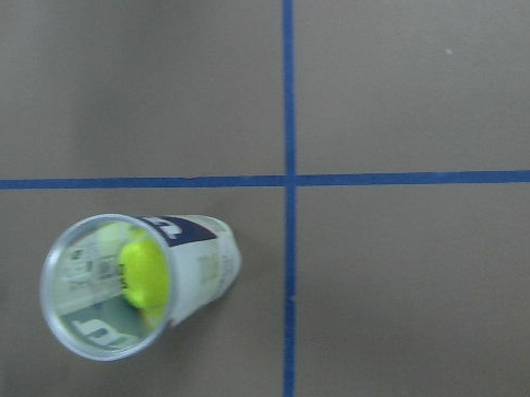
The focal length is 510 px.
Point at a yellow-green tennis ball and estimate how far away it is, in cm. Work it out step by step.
Location: (141, 258)
Edges: (137, 239), (150, 307)
Apparent span = √((150 - 137)² + (307 - 239)²) = 69 px
Real span ≈ 4.6 cm
Distance from the camera = focal length × real span / apparent span = 510 × 4.6 / 69 = 34.0 cm
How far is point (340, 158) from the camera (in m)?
0.45
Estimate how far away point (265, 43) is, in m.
0.48
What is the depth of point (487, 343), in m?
0.40
